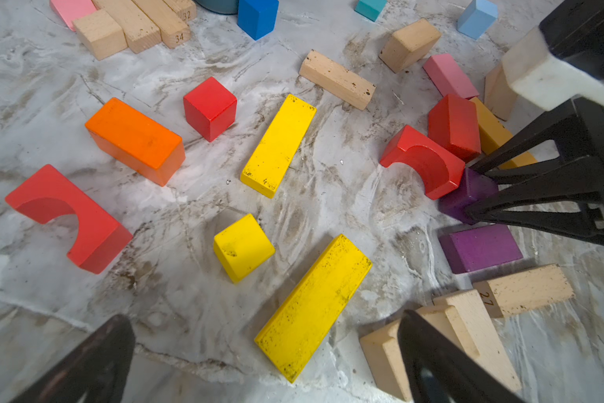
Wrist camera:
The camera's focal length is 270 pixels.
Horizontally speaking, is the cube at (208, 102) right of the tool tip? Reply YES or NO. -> NO
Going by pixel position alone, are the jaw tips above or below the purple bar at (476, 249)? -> below
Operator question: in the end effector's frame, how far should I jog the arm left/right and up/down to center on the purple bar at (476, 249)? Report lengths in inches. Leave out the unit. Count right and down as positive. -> 6.4, 2.1
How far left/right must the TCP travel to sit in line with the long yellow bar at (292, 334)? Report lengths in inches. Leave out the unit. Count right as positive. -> 0.6
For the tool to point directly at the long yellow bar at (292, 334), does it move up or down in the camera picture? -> down
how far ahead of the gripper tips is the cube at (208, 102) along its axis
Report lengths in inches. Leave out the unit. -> 5.3
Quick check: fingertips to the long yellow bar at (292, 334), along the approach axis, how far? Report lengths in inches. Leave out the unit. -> 1.5
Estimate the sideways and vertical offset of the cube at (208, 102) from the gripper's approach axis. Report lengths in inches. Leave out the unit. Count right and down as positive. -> -1.7, -1.7
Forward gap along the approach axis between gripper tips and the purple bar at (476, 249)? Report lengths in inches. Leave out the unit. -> 3.8
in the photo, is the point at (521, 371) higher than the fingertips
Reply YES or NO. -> NO
